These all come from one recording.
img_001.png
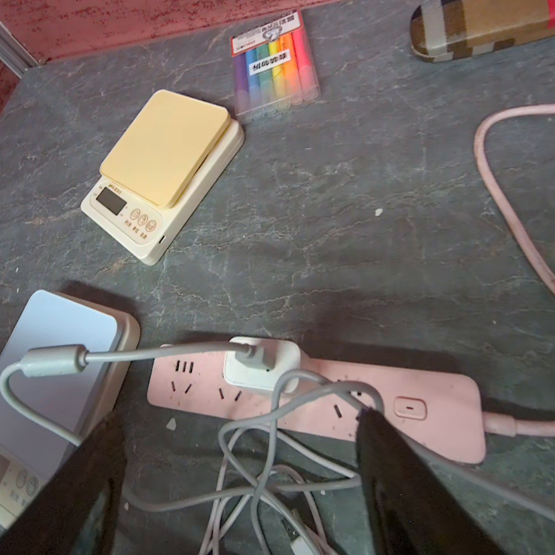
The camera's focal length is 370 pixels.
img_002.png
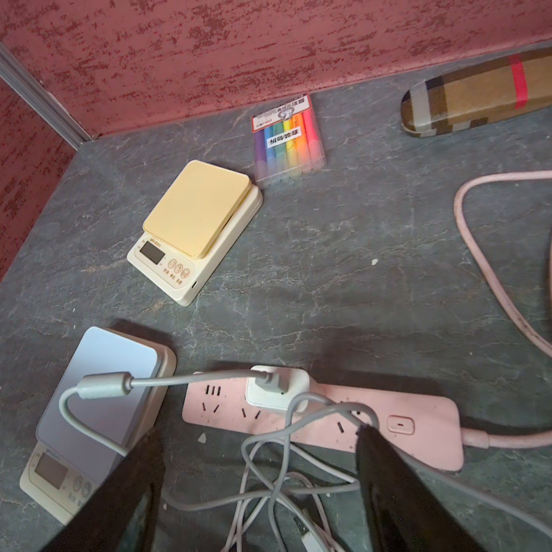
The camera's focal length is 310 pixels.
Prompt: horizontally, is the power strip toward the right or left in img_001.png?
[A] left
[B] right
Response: [B]

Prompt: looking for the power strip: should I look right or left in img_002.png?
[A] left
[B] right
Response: [B]

